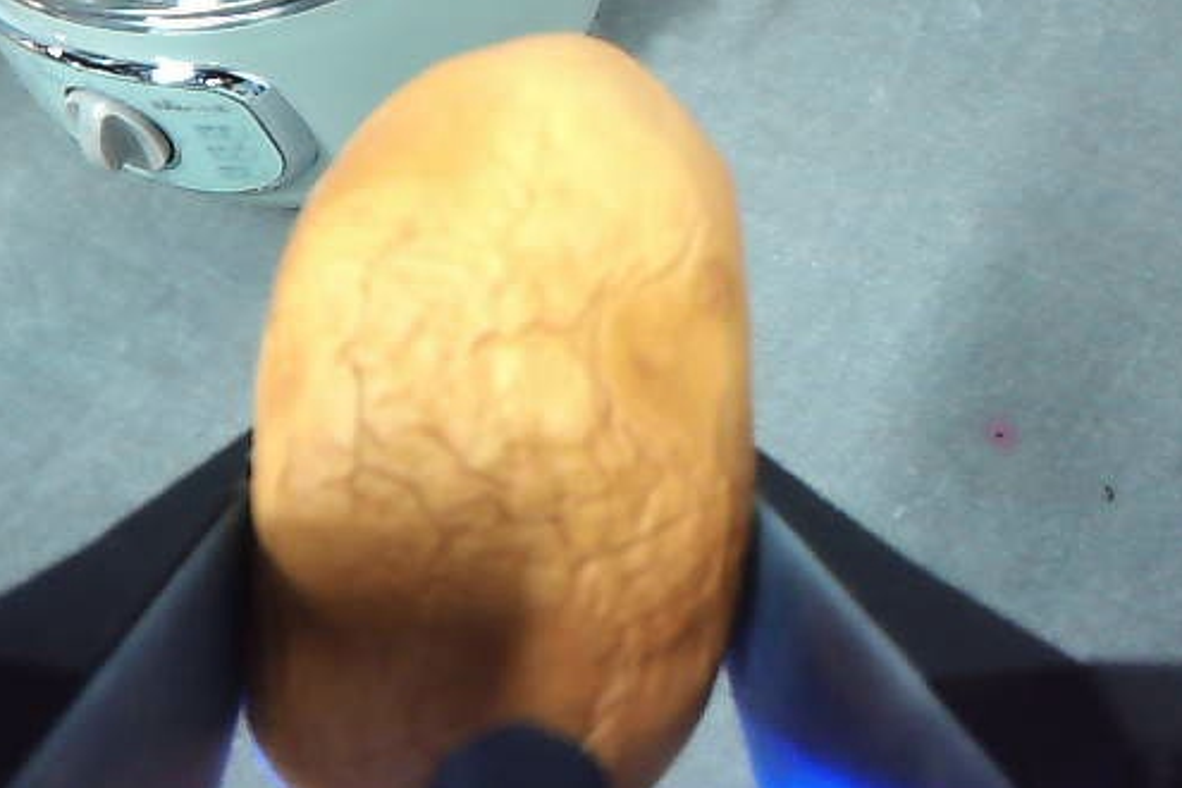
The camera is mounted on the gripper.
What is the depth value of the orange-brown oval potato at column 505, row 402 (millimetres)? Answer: I'd estimate 88 millimetres.
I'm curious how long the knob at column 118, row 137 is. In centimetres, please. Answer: Best guess, 3.7 centimetres.
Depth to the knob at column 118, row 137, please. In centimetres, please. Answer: The camera is 36.5 centimetres from the knob at column 118, row 137.
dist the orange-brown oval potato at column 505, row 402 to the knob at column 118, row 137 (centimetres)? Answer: Roughly 31.0 centimetres.
